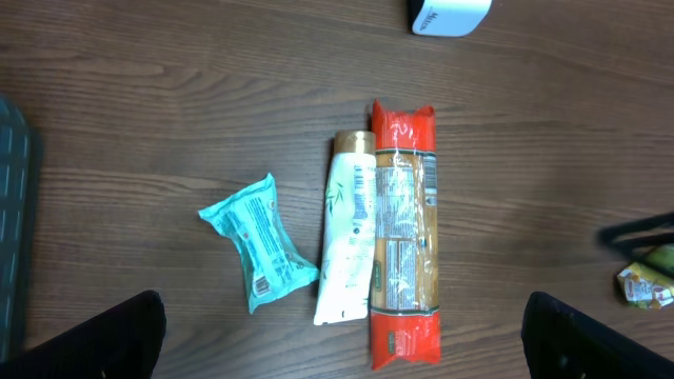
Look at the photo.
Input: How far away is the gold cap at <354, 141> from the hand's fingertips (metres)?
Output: 0.293 metres.
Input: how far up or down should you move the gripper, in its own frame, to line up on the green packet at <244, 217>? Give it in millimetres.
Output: 107 millimetres down.
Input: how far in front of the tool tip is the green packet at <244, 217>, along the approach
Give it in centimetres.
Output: 23.2 centimetres.
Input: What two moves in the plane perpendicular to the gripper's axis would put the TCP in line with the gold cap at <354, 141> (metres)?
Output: 0.018 metres right, 0.045 metres down.
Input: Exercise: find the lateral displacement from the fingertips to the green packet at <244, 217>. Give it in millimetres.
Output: 95 millimetres left.
